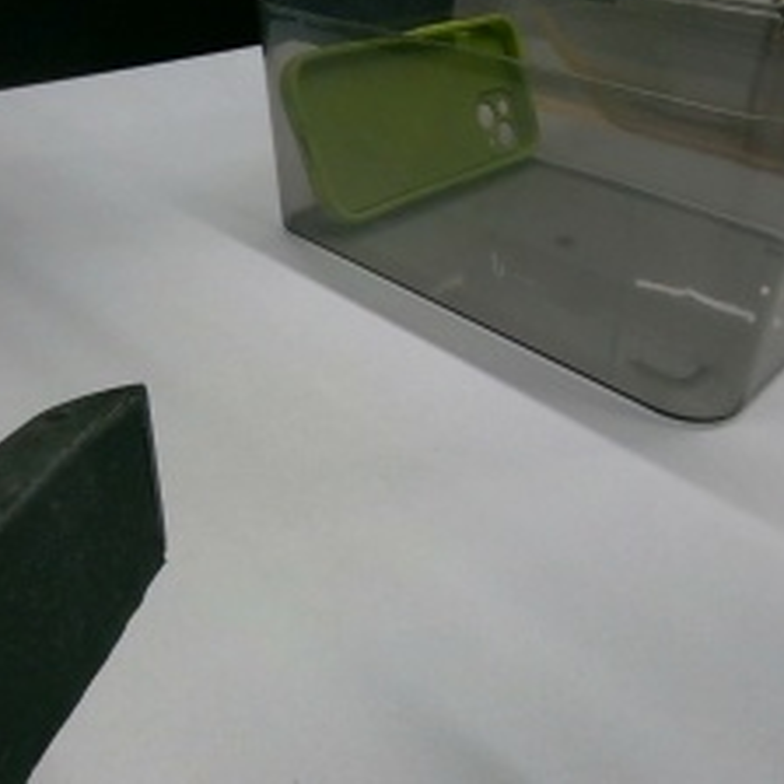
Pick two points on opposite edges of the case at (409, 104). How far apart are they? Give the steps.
Real size ≈ 5.3 cm
Opposite edges: (388, 40), (437, 189)
Size in pixels = √((437 − 388)² + (189 − 40)²) = 157 px
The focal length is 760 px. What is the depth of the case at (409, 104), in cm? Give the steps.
Distance = focal length × real size / size in pixels = 760 × 5.3 / 157 = 25.7 cm
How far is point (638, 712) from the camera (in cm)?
16.4
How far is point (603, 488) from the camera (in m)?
0.221
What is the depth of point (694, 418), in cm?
24.5
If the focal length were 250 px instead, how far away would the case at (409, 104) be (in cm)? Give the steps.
Distance = focal length × real size / size in pixels = 250 × 5.3 / 157 = 8.4 cm
